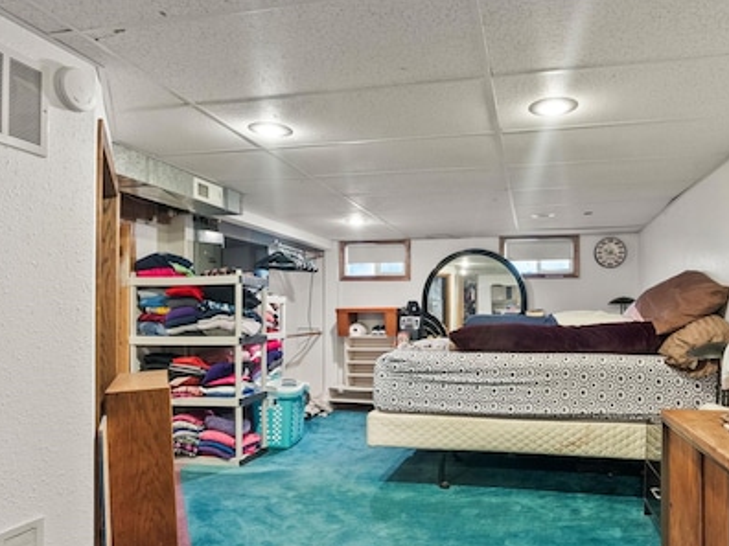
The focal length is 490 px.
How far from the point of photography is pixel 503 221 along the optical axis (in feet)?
15.5

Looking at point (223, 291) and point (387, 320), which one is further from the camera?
point (387, 320)

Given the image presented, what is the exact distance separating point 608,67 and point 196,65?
4.69 ft

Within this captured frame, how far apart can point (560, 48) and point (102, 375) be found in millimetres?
2270

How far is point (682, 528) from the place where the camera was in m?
1.58

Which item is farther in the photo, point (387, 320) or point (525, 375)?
point (387, 320)

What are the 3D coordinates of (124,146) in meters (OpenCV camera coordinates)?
(-1.23, -0.64, 2.80)

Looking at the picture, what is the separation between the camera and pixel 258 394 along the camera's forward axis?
384 centimetres

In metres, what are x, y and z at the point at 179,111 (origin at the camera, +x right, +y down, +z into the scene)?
(-0.77, -0.68, 2.29)

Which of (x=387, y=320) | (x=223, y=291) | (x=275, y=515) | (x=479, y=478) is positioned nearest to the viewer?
(x=275, y=515)

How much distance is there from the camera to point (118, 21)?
1621 mm

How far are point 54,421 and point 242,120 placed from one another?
4.66 ft

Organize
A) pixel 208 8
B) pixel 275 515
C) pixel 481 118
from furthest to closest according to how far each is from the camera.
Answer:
pixel 275 515 → pixel 481 118 → pixel 208 8

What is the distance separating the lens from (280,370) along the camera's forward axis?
15.0 ft

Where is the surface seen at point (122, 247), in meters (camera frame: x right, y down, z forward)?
(-1.65, -0.16, 3.66)

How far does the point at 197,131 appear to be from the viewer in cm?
253

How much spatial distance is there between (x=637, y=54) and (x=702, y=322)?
1.61 metres

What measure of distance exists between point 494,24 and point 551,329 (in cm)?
204

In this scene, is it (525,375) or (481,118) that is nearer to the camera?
(481,118)

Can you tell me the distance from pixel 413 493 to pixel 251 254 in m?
3.21

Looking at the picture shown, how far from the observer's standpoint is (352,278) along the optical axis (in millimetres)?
6094

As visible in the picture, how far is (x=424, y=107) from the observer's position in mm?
2120

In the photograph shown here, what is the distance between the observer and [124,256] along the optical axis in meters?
3.67
